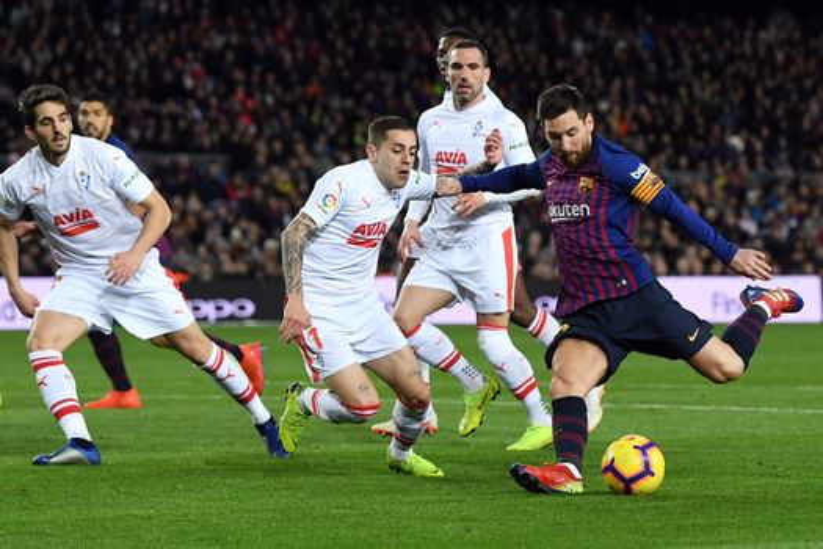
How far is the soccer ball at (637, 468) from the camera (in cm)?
1609.4
